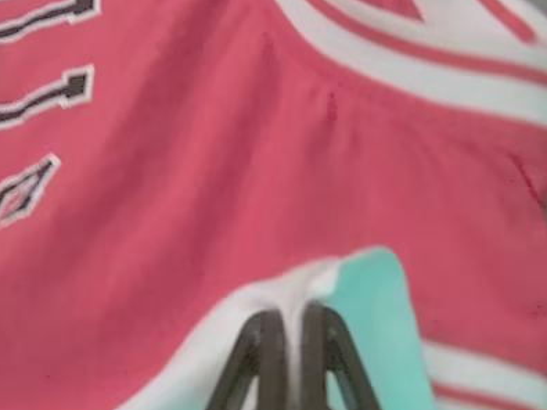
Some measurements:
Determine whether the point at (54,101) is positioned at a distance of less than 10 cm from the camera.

no

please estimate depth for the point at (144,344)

Estimated at 17.9 cm.

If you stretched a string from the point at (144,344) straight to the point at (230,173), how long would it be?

Estimated: 5.1 cm.

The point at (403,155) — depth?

Roughly 17.0 cm.

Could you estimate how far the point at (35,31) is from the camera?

Maybe 23.9 cm.

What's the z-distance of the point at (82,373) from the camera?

It's about 18.4 cm away.

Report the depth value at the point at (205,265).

It's 18.0 cm away.

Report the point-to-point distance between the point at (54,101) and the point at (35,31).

It comes to 3.3 cm.

